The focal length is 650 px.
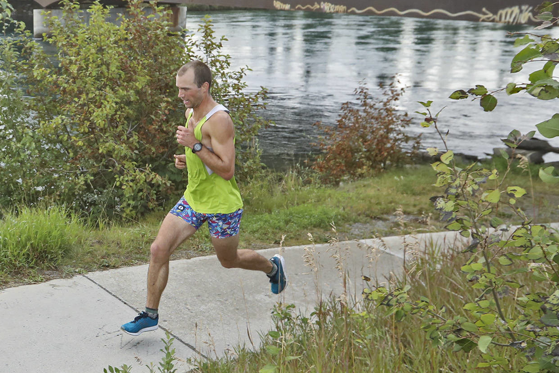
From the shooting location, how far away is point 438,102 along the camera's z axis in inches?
1123

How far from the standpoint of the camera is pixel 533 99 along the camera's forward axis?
97.8 ft

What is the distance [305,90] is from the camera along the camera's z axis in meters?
30.8

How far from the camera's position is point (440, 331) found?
115 inches

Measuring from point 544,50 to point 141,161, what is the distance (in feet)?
24.9

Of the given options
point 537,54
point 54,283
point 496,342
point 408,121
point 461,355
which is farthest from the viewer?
point 408,121

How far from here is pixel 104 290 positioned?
5.47m

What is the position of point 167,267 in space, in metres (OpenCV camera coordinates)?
(-0.76, 0.55, 4.52)

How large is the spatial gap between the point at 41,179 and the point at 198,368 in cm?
526

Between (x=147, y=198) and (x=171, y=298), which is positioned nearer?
(x=171, y=298)

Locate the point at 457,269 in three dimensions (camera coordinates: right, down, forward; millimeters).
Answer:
(1346, 626, 4923)

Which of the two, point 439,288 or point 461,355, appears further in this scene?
point 439,288

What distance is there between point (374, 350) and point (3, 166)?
251 inches

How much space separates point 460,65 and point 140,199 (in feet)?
125

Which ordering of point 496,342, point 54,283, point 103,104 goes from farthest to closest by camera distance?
point 103,104, point 54,283, point 496,342

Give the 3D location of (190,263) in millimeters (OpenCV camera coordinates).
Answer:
(-847, 737, 6299)

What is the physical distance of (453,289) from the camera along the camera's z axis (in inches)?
183

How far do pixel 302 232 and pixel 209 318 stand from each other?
10.1 ft

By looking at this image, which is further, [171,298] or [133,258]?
[133,258]

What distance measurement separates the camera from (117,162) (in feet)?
28.6

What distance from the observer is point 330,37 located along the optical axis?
59.3 metres

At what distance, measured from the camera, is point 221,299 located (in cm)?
540

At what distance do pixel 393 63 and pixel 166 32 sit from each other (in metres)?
35.6
